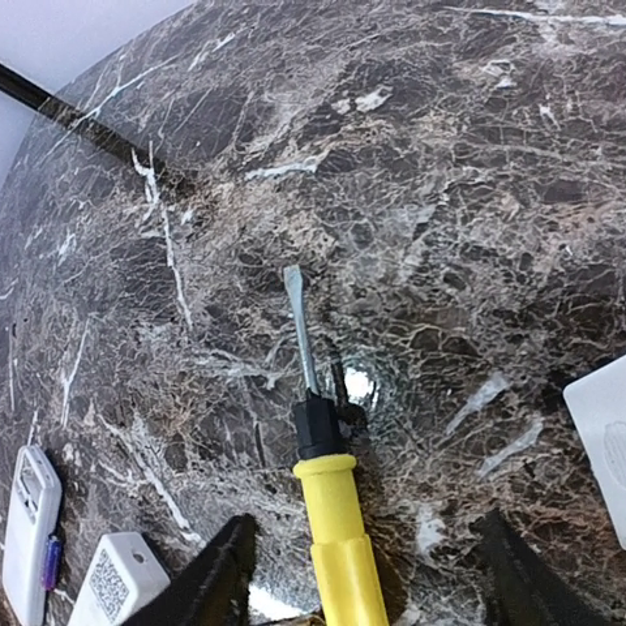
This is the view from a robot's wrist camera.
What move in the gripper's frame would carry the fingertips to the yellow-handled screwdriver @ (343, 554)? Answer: Left by 0.7 cm / down by 2.4 cm / forward by 1.1 cm.
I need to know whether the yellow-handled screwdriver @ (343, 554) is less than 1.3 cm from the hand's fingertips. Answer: Nope.
